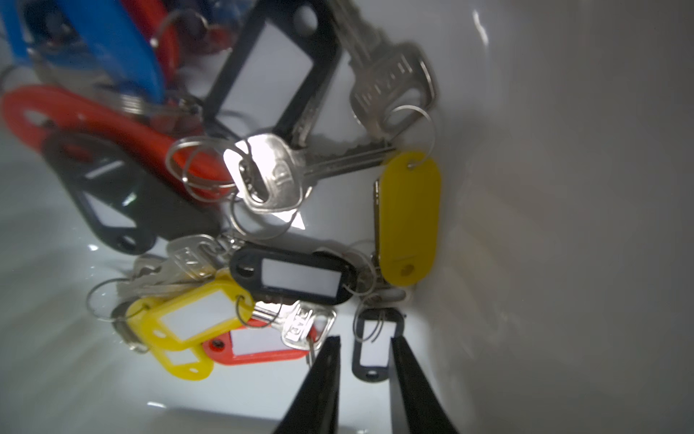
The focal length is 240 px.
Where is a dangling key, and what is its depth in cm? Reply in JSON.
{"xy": [391, 69], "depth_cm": 7.0}
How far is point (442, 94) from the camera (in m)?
0.07
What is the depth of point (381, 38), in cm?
6.8
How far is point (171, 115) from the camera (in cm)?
6.5
